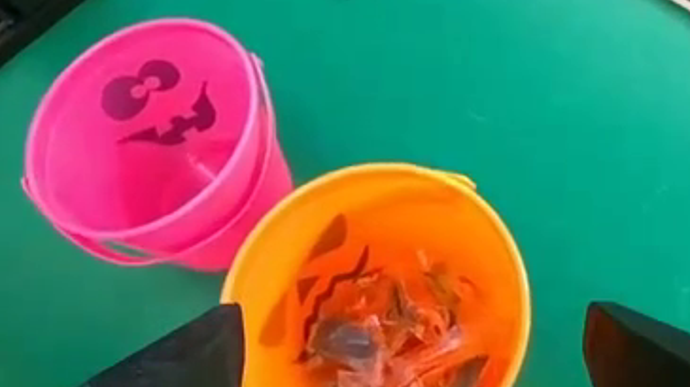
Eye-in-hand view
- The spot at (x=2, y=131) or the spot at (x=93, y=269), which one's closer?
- Looks like the spot at (x=93, y=269).
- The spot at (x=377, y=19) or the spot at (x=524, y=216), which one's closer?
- The spot at (x=524, y=216), I think.
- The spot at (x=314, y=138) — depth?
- It's about 47 cm away.
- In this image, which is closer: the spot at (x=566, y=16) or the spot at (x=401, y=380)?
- The spot at (x=401, y=380) is closer.
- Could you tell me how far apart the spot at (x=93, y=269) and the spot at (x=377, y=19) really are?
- That's roughly 30 cm.
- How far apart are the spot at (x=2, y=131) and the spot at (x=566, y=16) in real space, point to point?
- It comes to 49 cm.
